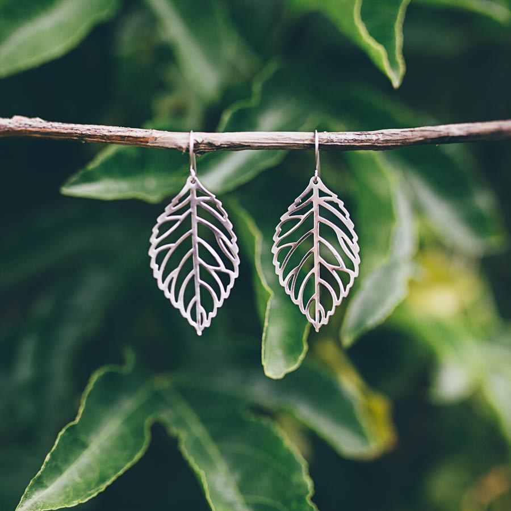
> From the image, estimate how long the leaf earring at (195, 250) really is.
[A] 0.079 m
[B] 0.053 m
[B]
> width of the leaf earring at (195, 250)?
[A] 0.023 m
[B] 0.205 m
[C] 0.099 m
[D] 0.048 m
[A]
